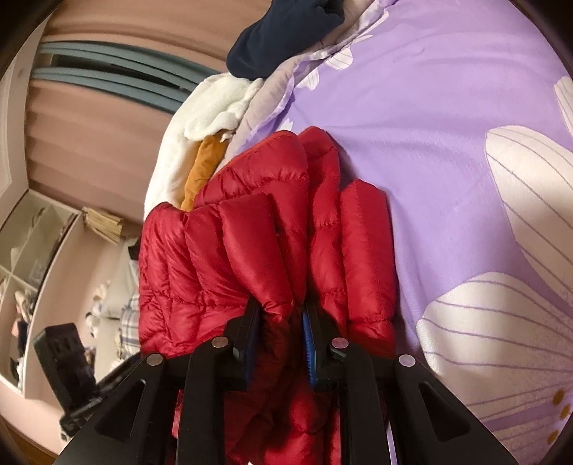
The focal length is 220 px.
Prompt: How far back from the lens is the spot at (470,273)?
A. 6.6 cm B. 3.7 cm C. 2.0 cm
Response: A. 6.6 cm

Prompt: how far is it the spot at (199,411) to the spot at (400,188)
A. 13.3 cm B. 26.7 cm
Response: A. 13.3 cm

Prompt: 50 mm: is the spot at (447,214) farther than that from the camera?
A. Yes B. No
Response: A. Yes

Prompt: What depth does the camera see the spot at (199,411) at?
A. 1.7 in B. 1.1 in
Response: A. 1.7 in

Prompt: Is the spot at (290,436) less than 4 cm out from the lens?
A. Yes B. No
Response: B. No

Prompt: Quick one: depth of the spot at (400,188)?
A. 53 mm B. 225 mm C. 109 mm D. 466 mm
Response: C. 109 mm

